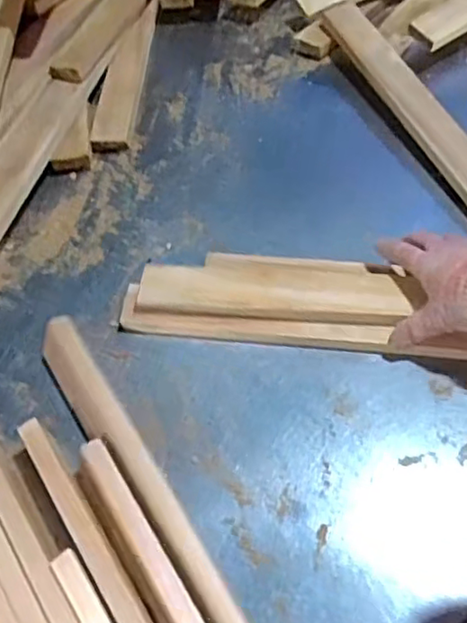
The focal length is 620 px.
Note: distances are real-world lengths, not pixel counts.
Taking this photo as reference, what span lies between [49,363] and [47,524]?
164 millimetres

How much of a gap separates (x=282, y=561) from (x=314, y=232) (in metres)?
0.410

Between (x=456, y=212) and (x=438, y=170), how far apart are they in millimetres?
62

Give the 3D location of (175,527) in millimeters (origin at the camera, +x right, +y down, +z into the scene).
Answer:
(-50, 185, 539)

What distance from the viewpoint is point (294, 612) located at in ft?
1.726

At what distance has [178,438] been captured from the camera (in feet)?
2.024

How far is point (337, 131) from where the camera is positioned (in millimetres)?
863

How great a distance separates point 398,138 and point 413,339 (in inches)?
13.69

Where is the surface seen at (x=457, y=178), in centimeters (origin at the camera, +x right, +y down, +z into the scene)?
(28.1, -16.7, 76.2)

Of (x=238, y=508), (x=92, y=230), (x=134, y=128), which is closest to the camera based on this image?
(x=238, y=508)

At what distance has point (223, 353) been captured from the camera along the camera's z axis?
2.213 feet

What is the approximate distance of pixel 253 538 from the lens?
0.559 metres

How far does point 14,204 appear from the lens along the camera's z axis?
0.784m

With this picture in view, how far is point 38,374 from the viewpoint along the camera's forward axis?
2.208ft

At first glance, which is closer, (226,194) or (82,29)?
(226,194)

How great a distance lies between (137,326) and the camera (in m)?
0.688

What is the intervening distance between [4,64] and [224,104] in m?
0.305

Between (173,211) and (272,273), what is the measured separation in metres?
0.195

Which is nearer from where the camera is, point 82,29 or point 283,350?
point 283,350

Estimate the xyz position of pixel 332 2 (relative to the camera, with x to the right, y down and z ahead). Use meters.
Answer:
(0.159, -0.496, 0.977)

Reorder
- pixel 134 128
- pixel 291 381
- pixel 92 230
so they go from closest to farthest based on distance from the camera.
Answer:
pixel 291 381 < pixel 92 230 < pixel 134 128

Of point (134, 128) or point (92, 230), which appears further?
point (134, 128)

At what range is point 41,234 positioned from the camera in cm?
78.6
